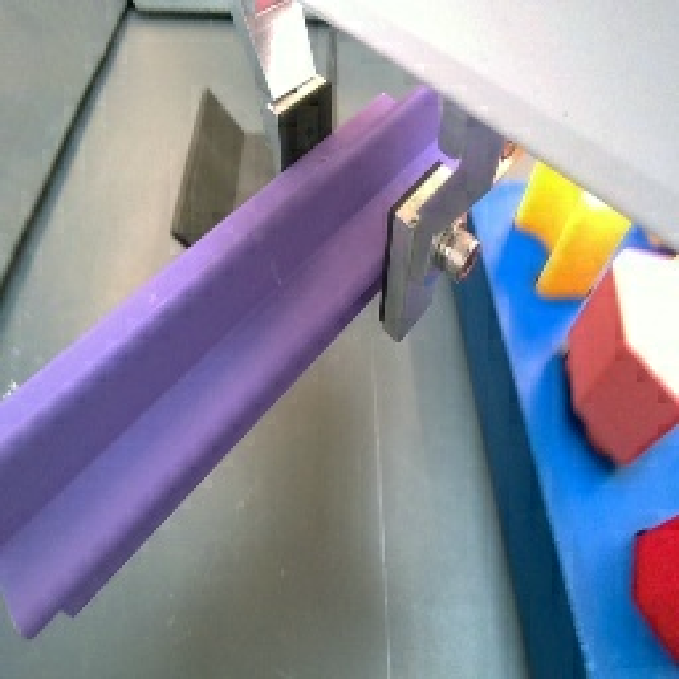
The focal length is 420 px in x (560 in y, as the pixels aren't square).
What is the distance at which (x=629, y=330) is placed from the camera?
15.6 cm

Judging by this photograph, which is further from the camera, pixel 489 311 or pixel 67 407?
pixel 489 311

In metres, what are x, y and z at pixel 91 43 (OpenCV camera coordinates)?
(-0.230, -0.212, 0.392)

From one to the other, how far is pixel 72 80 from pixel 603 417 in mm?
441

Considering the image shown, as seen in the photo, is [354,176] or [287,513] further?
[287,513]

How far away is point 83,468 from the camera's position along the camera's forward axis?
9.9cm

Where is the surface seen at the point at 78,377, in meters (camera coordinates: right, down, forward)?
(-0.058, 0.007, 0.093)

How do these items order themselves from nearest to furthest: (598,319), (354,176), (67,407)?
1. (67,407)
2. (354,176)
3. (598,319)

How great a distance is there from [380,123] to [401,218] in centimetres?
4.4

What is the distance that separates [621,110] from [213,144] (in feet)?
1.000

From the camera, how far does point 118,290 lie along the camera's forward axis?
11.24 inches

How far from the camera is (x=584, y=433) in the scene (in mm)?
193

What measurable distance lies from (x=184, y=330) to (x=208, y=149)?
9.09 inches

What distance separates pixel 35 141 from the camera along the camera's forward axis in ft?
1.055

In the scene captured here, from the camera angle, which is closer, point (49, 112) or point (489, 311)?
point (489, 311)

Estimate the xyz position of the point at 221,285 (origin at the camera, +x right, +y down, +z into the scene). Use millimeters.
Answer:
(-29, -11, 111)

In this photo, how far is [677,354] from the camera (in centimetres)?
15.1

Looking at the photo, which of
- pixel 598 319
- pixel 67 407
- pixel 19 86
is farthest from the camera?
pixel 19 86

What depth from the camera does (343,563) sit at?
21.3 cm

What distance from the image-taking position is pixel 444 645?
198 mm

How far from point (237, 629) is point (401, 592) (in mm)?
82

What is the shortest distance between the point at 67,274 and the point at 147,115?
143 millimetres

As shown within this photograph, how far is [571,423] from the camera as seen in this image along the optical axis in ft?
0.640
